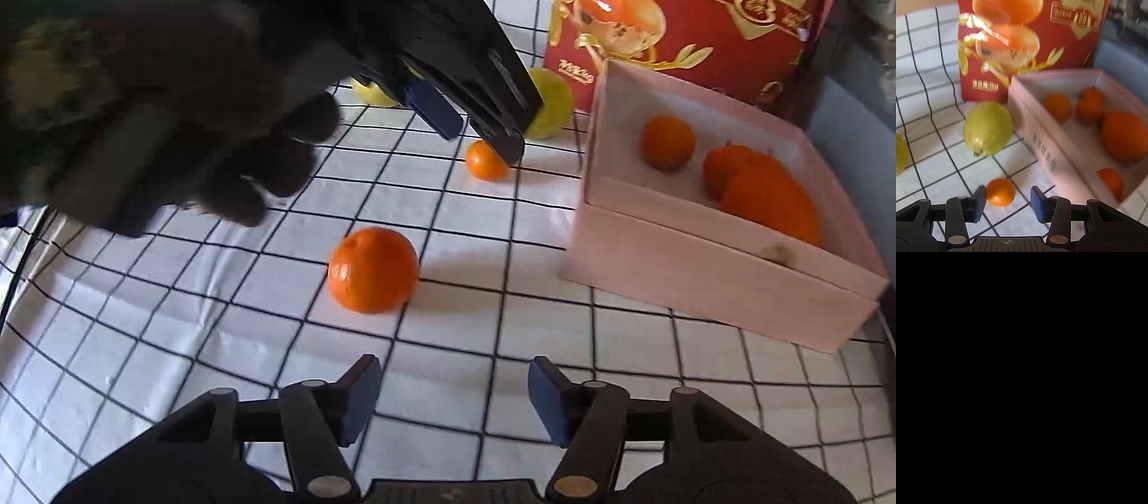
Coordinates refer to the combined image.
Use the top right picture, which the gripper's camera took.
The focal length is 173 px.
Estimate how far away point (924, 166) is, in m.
0.197
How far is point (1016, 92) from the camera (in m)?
0.211
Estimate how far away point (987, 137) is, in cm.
17.9
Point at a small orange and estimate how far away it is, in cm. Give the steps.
Pixel: (1001, 192)
Edges: (1001, 177), (1001, 207)
Apparent size = 207 − 177 = 30 px
True size ≈ 3.0 cm
Distance = focal length × true size ÷ apparent size = 173 × 3.0 ÷ 30 = 17.3 cm
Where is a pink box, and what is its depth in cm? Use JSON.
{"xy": [1044, 155], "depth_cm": 19.4}
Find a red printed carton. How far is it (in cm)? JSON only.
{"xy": [1030, 47], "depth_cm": 20.1}
